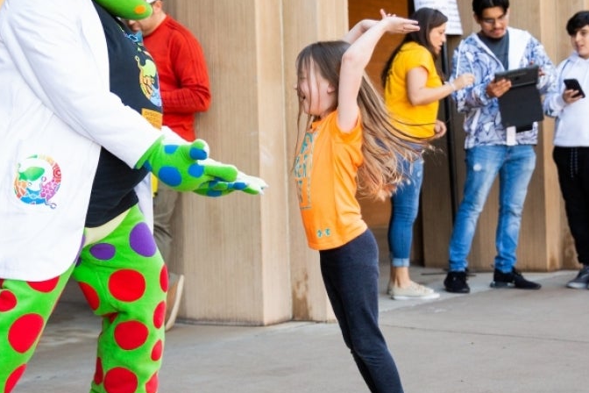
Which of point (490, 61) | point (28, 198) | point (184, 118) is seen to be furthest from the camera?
point (490, 61)

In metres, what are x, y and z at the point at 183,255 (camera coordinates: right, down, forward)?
(-0.61, 0.33, 6.58)

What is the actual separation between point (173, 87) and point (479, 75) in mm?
2475

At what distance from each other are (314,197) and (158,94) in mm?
690

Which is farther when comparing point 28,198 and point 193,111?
point 193,111

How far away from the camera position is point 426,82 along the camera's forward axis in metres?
7.30

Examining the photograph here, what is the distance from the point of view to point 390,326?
21.1 ft

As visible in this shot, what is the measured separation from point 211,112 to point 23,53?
2.77 m

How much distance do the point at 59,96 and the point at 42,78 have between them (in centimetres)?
8

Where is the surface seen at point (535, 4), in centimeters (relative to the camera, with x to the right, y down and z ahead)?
(171, -136, 857)

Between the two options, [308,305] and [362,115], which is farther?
[308,305]

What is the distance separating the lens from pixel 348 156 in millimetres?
3952

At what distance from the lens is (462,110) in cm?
792

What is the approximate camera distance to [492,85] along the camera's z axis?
7.66m

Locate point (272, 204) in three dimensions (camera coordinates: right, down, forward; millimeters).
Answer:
(-119, 44, 6388)

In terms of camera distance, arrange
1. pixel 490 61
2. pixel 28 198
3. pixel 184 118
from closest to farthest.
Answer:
pixel 28 198
pixel 184 118
pixel 490 61

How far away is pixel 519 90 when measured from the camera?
25.2ft

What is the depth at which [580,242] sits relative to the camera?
7.88 meters

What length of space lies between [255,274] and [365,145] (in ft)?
8.07

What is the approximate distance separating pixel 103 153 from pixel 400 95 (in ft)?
12.6

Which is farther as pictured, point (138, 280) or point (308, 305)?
point (308, 305)

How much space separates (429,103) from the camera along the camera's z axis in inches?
291

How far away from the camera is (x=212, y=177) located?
359 cm
